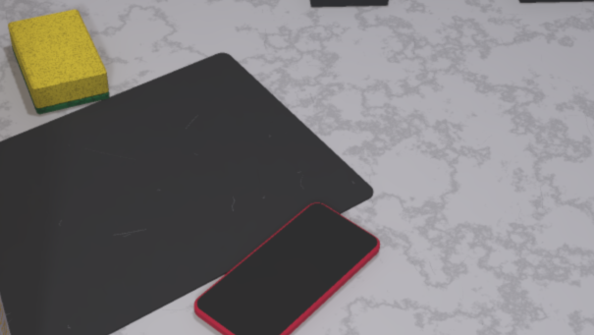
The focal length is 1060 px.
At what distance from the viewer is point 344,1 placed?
3.387ft

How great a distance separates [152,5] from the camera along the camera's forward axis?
1029 mm

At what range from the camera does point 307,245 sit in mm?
800

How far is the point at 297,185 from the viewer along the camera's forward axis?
85.8cm

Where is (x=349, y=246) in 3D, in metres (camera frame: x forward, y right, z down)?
(0.801, 0.039, 0.059)

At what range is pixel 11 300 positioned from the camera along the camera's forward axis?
76.6 cm

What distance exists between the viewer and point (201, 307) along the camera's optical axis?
0.755 meters

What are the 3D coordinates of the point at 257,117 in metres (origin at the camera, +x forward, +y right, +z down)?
(0.915, -0.034, -0.043)

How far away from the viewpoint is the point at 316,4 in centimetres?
103.2

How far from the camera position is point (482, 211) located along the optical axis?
845mm

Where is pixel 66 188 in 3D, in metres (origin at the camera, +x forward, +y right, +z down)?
(0.847, -0.182, 0.016)

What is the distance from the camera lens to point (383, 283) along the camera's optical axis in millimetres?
789

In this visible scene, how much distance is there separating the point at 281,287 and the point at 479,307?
146 millimetres
